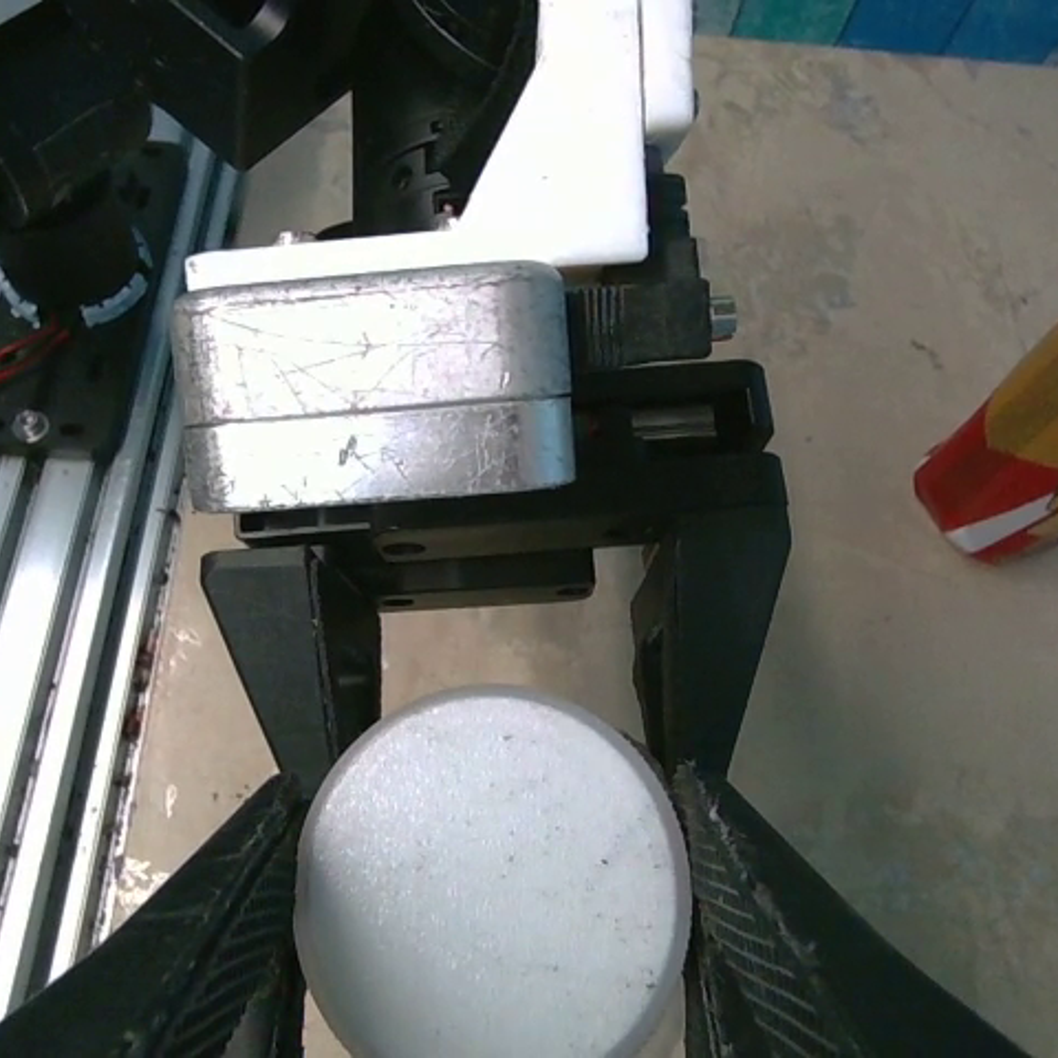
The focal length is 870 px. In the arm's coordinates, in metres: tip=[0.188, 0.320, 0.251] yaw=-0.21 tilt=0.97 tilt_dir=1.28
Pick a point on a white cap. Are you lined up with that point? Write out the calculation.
White cap: pixel (494, 847)
Going straight down, the gripper lands at: (496, 818)
Offset right in the image ≈ -0.001 m
Offset up in the image ≈ -0.004 m
Image right, in the arm's axes = (cos(yaw), sin(yaw)) = (cos(-0.21), sin(-0.21)) = (0.978, -0.208)
Image up, in the arm's axes = (-sin(yaw), cos(yaw)) = (0.208, 0.978)
Move = offset right · image right + offset up · image up = -0.001 · (0.978, -0.208) + (-0.004) · (0.208, 0.978) = (-0.002, -0.004) m
New position = tip + move = (0.188, 0.320) + (-0.002, -0.004) = (0.186, 0.316) m
Length of the move = √((-0.002)² + (-0.004)²) = 0.004 m
Lined up (within 0.02 m)? 0.004 < 0.02, so yes
